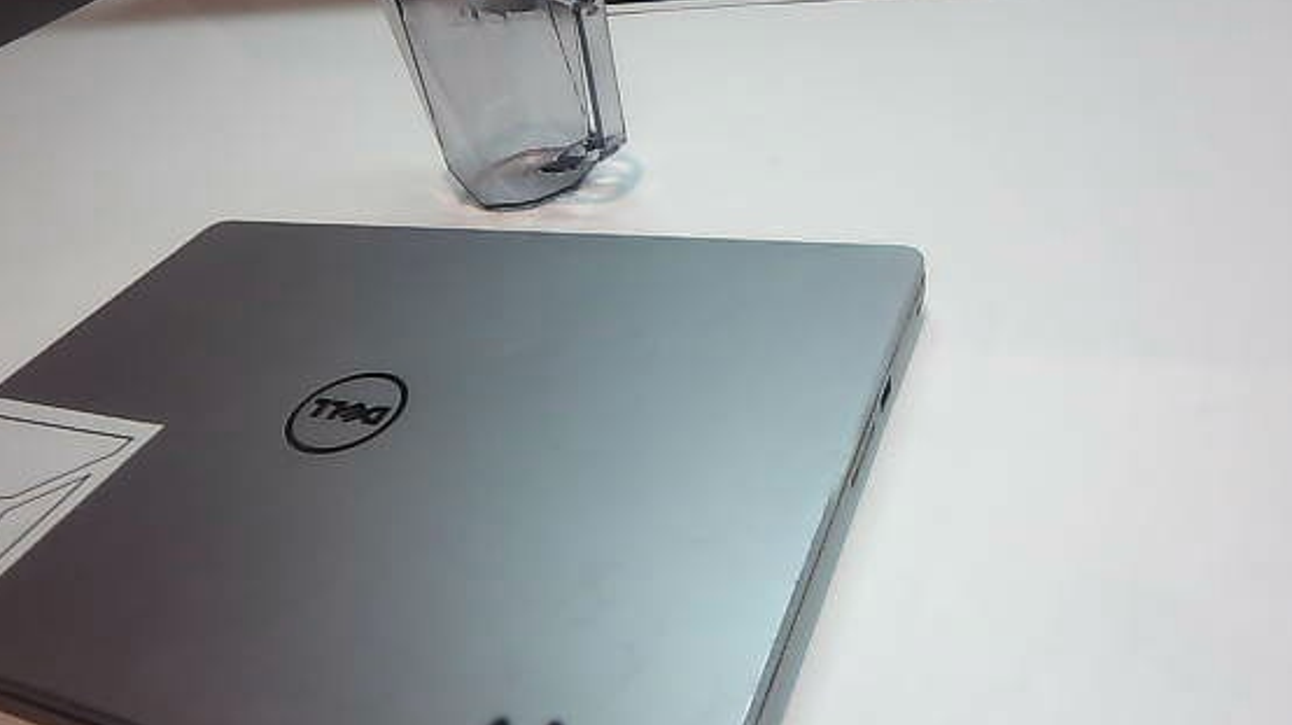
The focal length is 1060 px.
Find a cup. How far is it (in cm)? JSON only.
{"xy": [500, 17], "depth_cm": 43.1}
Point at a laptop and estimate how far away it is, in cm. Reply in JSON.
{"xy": [348, 497], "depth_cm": 30.0}
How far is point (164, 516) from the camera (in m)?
0.31
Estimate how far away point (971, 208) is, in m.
0.40
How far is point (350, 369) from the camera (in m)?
0.36
